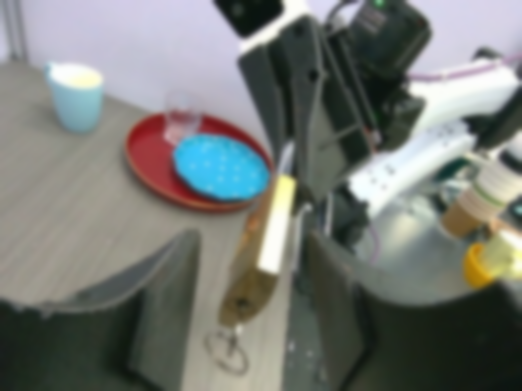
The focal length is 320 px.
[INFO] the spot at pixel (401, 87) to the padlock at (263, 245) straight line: 25cm
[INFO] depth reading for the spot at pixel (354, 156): 21cm
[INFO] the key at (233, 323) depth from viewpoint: 15cm
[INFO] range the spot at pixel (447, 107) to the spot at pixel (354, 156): 25cm
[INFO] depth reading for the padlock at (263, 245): 12cm
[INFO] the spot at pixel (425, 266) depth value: 68cm
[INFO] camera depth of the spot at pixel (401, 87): 30cm
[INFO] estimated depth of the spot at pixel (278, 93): 20cm
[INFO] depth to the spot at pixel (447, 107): 38cm
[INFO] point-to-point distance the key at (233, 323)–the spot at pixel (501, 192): 74cm
